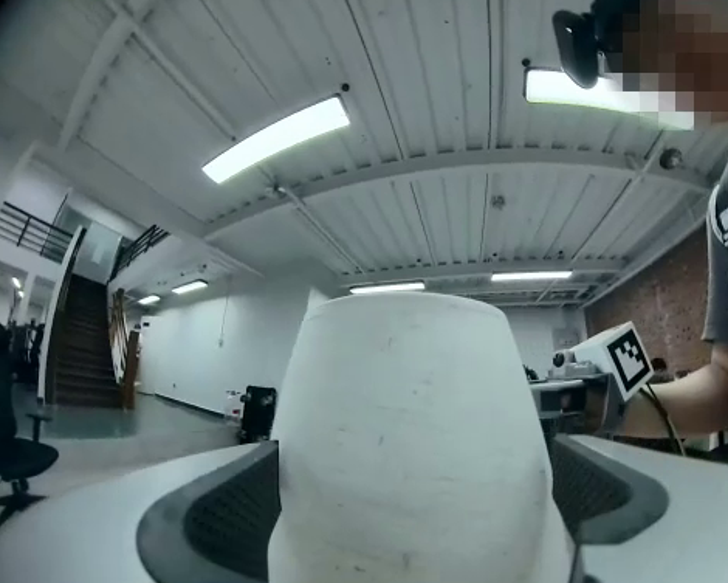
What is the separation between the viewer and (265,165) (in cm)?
212.4

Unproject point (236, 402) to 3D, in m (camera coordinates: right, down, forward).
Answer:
(-1.959, 1.550, 3.139)

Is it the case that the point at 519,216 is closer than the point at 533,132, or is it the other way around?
the point at 533,132

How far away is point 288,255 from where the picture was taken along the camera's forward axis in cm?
367.1

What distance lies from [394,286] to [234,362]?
2.849 meters

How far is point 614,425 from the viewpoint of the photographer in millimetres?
113

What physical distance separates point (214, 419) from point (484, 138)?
5.135 metres

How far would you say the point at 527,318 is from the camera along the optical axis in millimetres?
4043

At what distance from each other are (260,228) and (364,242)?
1369 millimetres

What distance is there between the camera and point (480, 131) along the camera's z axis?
5.072 feet

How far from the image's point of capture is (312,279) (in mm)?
3581

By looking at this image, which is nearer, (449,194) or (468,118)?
(468,118)

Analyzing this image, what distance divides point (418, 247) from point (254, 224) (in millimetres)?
2166

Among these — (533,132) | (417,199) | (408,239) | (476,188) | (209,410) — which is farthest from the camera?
(209,410)

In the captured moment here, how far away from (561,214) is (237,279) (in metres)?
5.061

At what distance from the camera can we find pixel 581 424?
0.458 ft

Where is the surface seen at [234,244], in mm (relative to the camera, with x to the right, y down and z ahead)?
(-1876, -710, 3349)

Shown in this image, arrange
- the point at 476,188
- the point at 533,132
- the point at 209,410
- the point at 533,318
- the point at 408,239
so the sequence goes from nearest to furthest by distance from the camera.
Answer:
the point at 533,132 < the point at 476,188 < the point at 408,239 < the point at 209,410 < the point at 533,318

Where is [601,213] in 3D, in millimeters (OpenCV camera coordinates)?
(2662, -1065, 1845)

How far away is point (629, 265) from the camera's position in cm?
208.6

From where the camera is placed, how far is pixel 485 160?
64.38 inches

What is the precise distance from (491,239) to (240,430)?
438.5cm
